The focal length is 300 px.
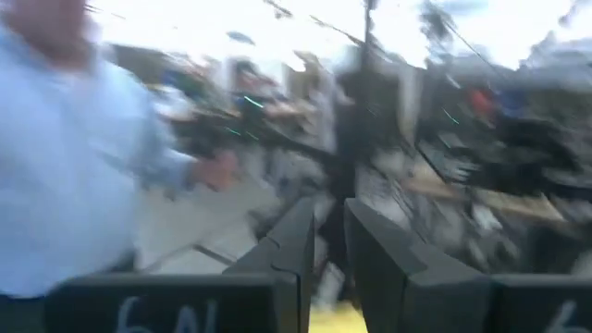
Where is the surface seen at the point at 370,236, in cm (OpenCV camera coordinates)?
(2.0, 1.8, 7.7)

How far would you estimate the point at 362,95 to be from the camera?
0.670 metres

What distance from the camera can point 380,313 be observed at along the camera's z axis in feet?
0.209

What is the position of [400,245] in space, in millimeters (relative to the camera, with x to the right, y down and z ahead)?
(25, 19, 72)

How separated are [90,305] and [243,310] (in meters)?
0.018

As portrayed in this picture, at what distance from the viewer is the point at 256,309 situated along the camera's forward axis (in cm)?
3.5

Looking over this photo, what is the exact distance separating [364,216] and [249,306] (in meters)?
0.060

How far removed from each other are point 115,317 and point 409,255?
0.056m

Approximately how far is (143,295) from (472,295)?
0.040m

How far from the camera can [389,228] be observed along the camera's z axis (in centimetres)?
8.0

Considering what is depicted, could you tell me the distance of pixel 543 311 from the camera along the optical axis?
35mm

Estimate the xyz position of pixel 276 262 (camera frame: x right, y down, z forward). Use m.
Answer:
(-0.004, 0.020, 0.063)

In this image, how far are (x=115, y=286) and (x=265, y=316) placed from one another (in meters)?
0.018

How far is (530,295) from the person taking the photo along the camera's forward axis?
3.5 cm

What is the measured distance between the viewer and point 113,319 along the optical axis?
0.116ft

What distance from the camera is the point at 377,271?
6.3cm

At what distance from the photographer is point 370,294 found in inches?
2.73
